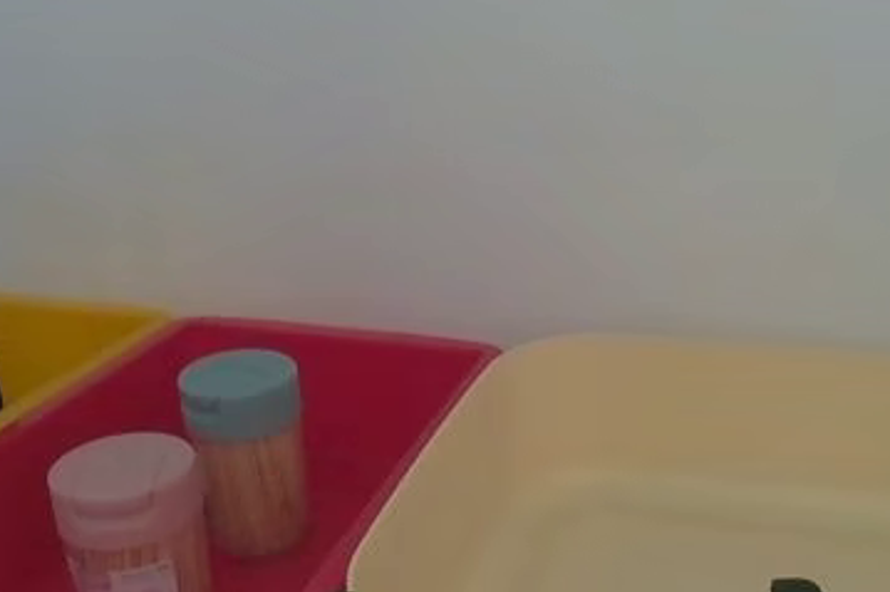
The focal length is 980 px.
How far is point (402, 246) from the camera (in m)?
0.536
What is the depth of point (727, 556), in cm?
43.8
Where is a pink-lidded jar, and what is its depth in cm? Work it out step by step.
Location: (130, 489)
Opposite edges: (61, 538), (205, 528)
Apparent span = sqrt((205 - 61)^2 + (538 - 528)^2) = 144 px
Physical span ≈ 4.7 cm
Depth = focal length * physical span / apparent span = 980 * 4.7 / 144 = 32.0 cm
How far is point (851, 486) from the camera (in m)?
0.469
